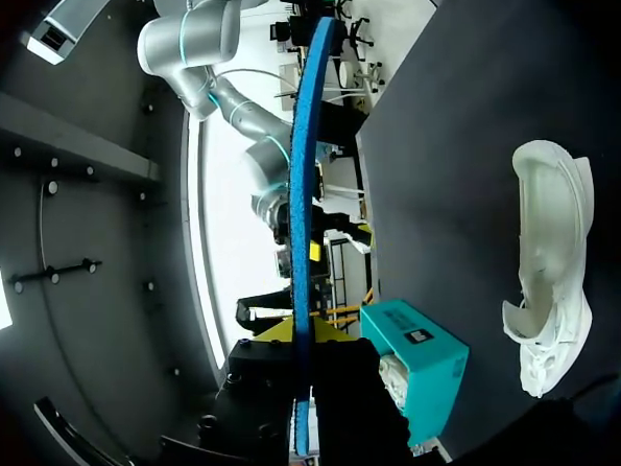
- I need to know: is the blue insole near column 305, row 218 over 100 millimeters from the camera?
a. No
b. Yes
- a
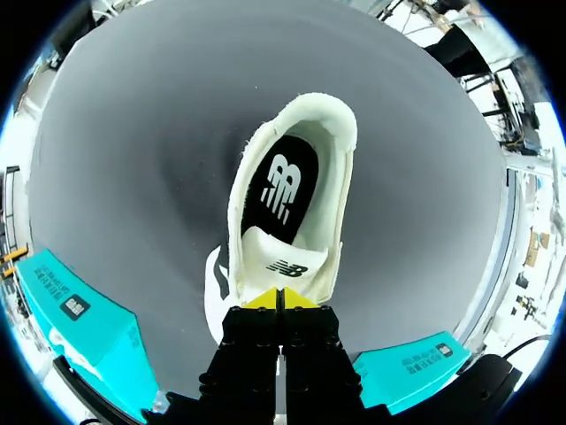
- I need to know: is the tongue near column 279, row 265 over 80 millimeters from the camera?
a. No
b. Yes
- b
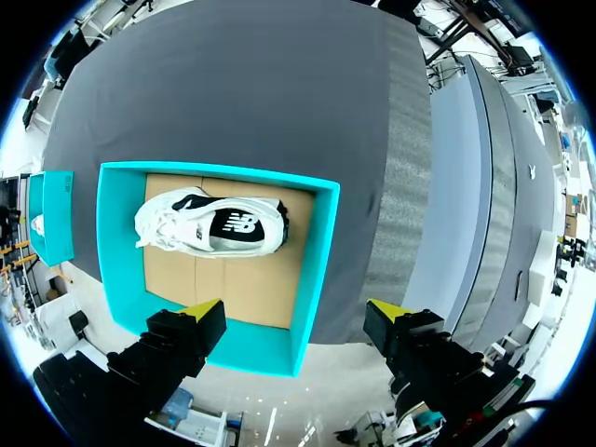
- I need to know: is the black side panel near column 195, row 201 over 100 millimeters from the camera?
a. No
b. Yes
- b
